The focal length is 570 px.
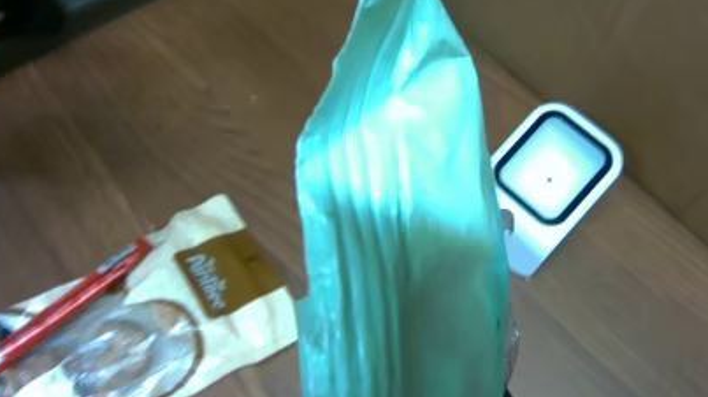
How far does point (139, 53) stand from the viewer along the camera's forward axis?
62.9cm

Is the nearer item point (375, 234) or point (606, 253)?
point (375, 234)

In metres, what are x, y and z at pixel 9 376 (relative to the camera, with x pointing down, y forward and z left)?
(0.130, 0.458, 0.251)

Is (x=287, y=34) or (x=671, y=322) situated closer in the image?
(x=671, y=322)

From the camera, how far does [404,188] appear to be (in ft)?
0.243

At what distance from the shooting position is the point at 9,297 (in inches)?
20.24

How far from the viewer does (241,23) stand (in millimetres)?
643

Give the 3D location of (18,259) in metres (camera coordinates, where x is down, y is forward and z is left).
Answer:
(0.051, 0.529, 0.286)

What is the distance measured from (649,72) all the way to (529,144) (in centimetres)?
11.5

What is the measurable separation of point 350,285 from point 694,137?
466 mm

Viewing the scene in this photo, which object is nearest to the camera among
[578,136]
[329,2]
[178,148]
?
[578,136]

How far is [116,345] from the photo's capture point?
0.464 metres

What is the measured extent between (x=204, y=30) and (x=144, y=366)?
360 millimetres

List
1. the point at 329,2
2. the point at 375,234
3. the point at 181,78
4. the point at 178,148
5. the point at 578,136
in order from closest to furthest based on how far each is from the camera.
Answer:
the point at 375,234
the point at 578,136
the point at 178,148
the point at 181,78
the point at 329,2

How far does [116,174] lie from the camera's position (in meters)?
0.562

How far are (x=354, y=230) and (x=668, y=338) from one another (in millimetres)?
486

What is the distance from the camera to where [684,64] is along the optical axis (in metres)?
0.408

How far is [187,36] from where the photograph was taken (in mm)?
637

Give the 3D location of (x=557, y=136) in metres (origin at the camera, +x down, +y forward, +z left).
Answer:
(-0.052, 0.455, -0.170)

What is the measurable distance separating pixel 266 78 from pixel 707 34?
16.31 inches

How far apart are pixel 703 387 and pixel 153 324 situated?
44.4 centimetres

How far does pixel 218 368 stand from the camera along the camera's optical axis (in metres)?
0.463
